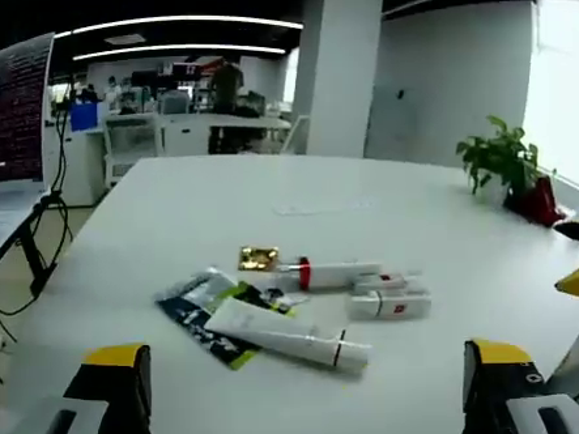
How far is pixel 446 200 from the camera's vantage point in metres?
0.863

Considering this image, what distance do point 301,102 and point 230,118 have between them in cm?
82.8

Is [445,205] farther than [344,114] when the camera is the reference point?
No

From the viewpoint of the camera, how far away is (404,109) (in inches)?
126.42

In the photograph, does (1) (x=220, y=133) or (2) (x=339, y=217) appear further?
(1) (x=220, y=133)

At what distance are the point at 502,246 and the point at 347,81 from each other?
271.7cm

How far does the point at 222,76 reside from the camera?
3723 mm

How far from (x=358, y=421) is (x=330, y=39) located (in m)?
3.134

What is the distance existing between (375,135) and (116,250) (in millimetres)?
3893

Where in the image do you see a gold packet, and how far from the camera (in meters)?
(259, 258), 0.459 meters

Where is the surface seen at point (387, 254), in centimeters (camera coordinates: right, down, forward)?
(18.6, 7.1, 50.3)

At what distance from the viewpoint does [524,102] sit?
1678 millimetres

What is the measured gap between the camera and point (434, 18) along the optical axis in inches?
96.79

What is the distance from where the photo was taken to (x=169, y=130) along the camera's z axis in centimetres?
214.6

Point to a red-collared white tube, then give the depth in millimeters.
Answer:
(335,275), 389 millimeters

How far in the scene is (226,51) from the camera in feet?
17.941

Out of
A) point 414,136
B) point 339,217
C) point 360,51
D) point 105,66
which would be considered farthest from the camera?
point 105,66

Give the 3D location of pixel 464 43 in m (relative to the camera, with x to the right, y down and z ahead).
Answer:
(1.893, -1.934, 2.159)

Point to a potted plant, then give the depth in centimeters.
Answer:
(503,161), 78.8 centimeters

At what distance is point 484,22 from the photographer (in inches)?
72.35
